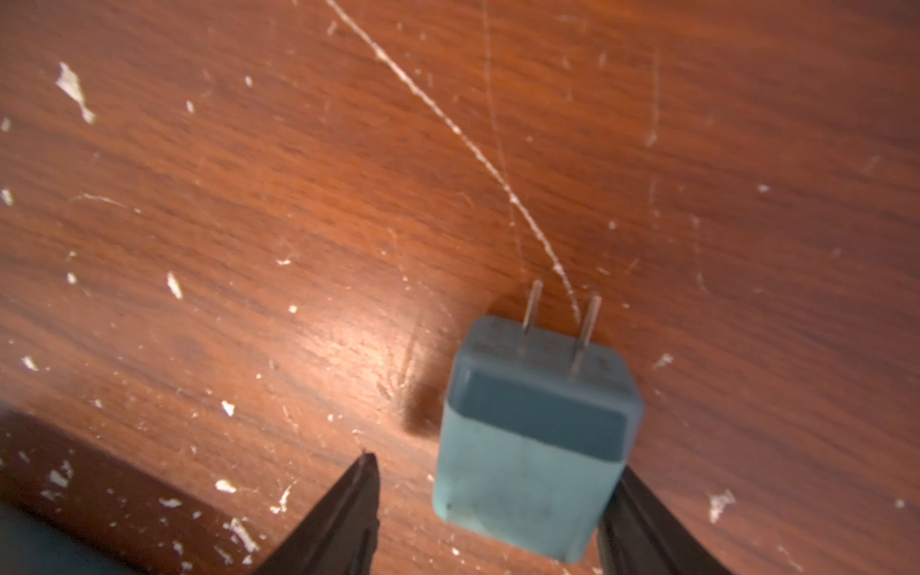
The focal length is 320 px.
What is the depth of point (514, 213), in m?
0.085
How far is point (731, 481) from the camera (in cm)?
9.2
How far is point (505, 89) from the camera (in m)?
0.079
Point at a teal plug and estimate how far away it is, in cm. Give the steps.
Position in the image: (544, 402)
Edge pixels: (449, 386), (632, 445)
Apparent size = sqrt((632 - 449)^2 + (445 - 386)^2) = 192 px
Real size: about 4.1 cm
Distance from the camera = focal length * real size / apparent size = 320 * 4.1 / 192 = 6.8 cm
